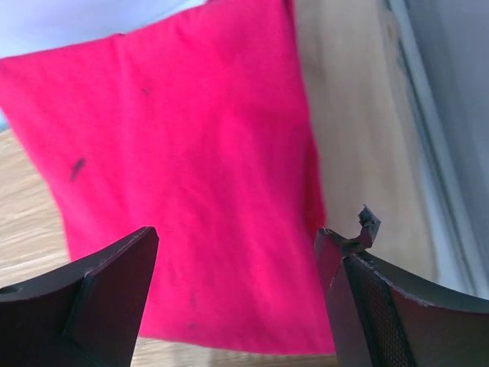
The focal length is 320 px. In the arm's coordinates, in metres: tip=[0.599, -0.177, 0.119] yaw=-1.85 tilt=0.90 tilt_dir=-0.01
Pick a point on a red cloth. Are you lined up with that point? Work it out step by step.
Red cloth: at (170, 125)
Going straight down, the gripper lands at: (264, 224)
Error right in the picture: about -0.067 m
Error up in the picture: about 0.065 m
Picture right, in the arm's axes = (cos(yaw), sin(yaw)) = (cos(-1.85), sin(-1.85)) = (-0.276, -0.961)
Picture up, in the arm's axes = (-sin(yaw), cos(yaw)) = (0.961, -0.276)
Move = error right * picture right + error up * picture up = -0.067 * (-0.276, -0.961) + 0.065 * (0.961, -0.276) = (0.081, 0.046) m
New position = tip + move = (0.599, -0.177) + (0.081, 0.046) = (0.680, -0.131) m
Length of the move = sqrt(0.081^2 + 0.046^2) = 0.093 m
Lined up (within 0.02 m)? 0.093 >= 0.02, so no
